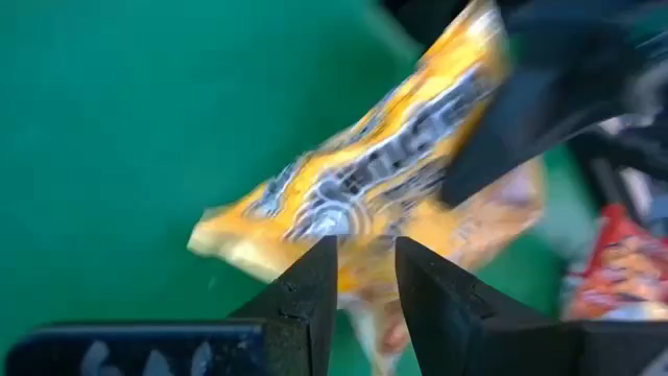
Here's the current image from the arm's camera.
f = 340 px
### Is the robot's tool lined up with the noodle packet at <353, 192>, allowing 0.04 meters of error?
Yes

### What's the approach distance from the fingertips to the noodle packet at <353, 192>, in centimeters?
About 1.0 centimeters

